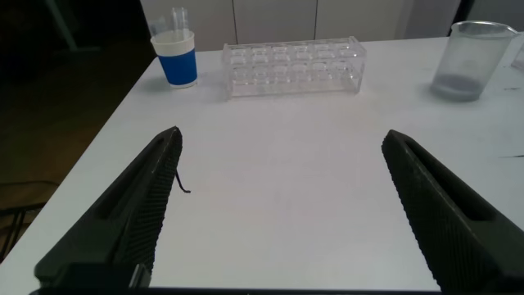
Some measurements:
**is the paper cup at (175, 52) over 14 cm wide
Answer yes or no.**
no

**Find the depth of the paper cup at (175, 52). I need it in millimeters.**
Roughly 471 mm from the viewpoint.

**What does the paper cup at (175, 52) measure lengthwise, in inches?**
It's about 4 in long.

